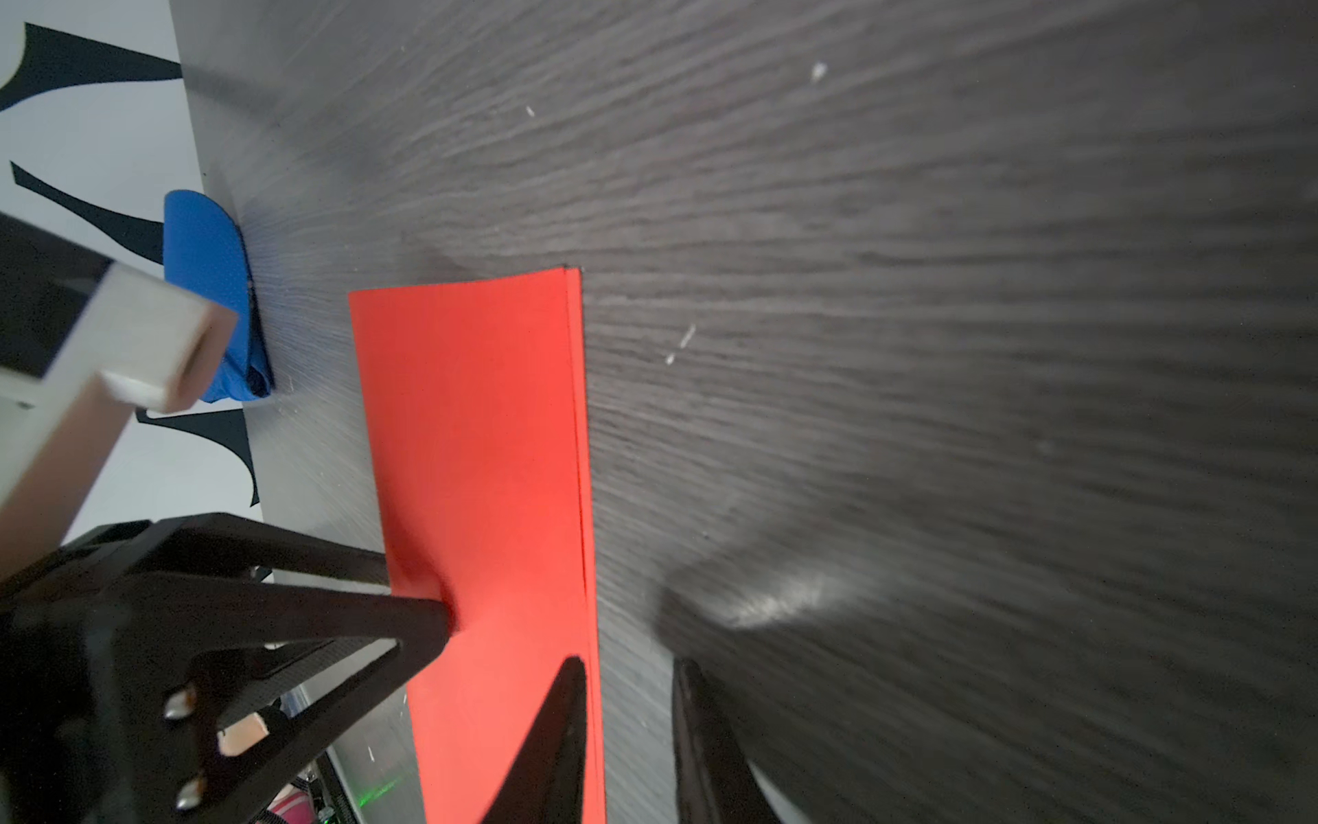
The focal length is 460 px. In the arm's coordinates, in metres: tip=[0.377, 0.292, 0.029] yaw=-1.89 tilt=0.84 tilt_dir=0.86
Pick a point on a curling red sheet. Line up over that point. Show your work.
Curling red sheet: pixel (469, 353)
Going straight down, the gripper lands at: (659, 656)
Offset right in the image ≈ -0.063 m
Offset up in the image ≈ 0.060 m
Image right, in the arm's axes = (cos(yaw), sin(yaw)) = (cos(-1.89), sin(-1.89)) = (-0.314, -0.949)
Image up, in the arm's axes = (-sin(yaw), cos(yaw)) = (0.949, -0.314)
Move = offset right · image right + offset up · image up = -0.063 · (-0.314, -0.949) + 0.060 · (0.949, -0.314) = (0.077, 0.041) m
Target = tip + move = (0.377, 0.292) + (0.077, 0.041) = (0.454, 0.333) m
Distance to move = √(0.077² + 0.041²) = 0.087 m
Lined up to begin with (within 0.02 m)? 0.087 ≥ 0.02, so no
